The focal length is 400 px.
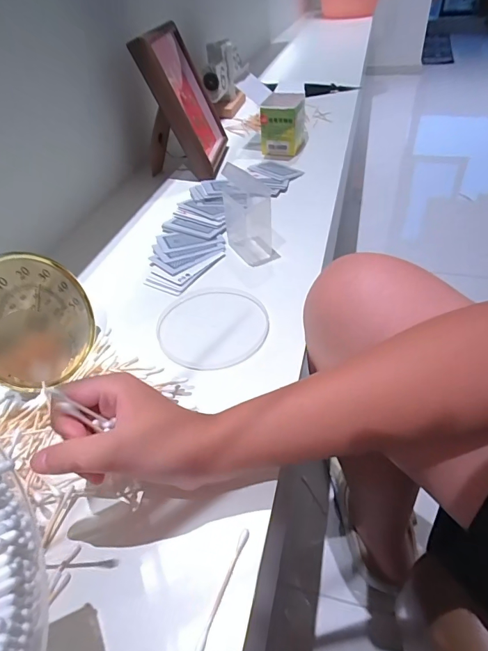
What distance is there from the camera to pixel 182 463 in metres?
0.250

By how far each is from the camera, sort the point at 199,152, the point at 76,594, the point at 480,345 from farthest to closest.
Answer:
the point at 199,152, the point at 76,594, the point at 480,345

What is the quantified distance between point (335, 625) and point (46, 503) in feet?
1.440

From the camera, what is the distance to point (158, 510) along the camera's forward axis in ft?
0.958

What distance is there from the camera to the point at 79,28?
83.7 cm

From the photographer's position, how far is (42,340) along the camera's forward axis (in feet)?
1.196

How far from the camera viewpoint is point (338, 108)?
3.058 feet

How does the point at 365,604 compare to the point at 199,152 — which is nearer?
the point at 365,604

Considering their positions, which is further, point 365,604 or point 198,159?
point 198,159

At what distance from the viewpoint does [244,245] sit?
1.737 ft

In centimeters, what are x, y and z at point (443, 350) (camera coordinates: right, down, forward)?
(12.2, 1.5, 24.4)

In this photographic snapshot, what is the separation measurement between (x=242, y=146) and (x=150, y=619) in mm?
780

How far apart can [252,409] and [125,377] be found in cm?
8.9

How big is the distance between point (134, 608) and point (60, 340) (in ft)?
0.754

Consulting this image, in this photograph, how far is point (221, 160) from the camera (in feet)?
2.538

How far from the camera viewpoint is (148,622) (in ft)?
0.811

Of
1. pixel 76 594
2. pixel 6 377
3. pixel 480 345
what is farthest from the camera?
pixel 6 377

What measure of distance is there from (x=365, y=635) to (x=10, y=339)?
554 mm

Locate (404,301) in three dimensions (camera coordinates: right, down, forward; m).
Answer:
(0.128, -0.020, 0.318)

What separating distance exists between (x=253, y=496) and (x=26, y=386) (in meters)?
0.214

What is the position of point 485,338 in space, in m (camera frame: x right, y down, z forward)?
(0.143, 0.007, 0.235)

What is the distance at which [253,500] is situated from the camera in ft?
0.959
